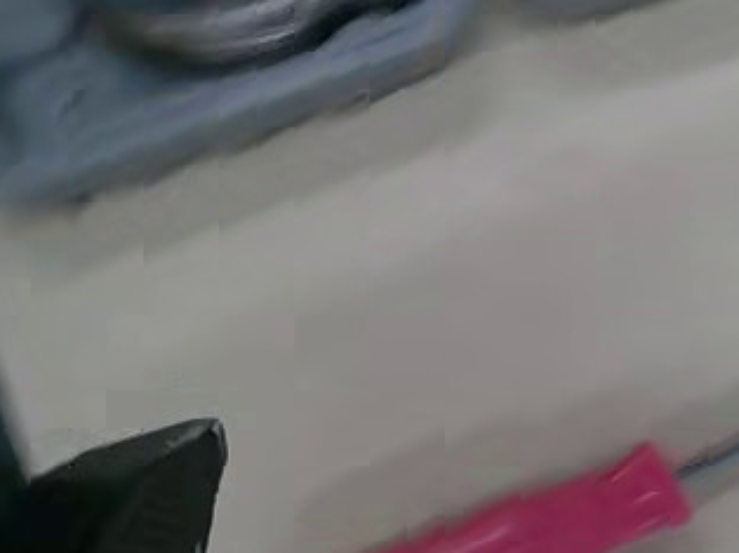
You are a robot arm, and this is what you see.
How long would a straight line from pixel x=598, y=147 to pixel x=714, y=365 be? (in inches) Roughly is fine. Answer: 2 inches
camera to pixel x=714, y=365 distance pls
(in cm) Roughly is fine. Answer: 19 centimeters
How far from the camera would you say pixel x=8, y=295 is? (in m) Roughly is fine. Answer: 0.22 meters
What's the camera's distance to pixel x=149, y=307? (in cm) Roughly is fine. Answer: 21 centimeters
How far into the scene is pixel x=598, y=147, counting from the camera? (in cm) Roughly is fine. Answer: 21 centimeters
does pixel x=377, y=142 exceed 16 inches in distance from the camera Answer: no
